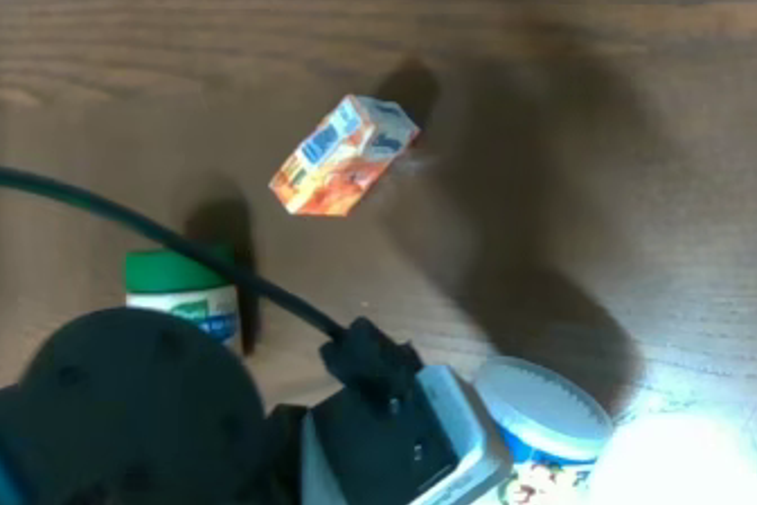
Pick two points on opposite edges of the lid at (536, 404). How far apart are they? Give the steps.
Actual size ≈ 7.3 cm
Edge pixels: (482, 368), (600, 447)
Size in the image = √((600 − 482)² + (447 − 368)²) = 142 px
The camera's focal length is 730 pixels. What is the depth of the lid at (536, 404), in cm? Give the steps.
Depth = focal length × actual size ÷ size in the image = 730 × 7.3 ÷ 142 = 37.5 cm
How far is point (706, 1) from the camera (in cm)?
36.0
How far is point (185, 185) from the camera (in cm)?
50.1
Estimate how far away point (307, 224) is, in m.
0.466
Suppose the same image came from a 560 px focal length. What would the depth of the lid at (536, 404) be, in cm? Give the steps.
Depth = focal length × actual size ÷ size in the image = 560 × 7.3 ÷ 142 = 28.8 cm
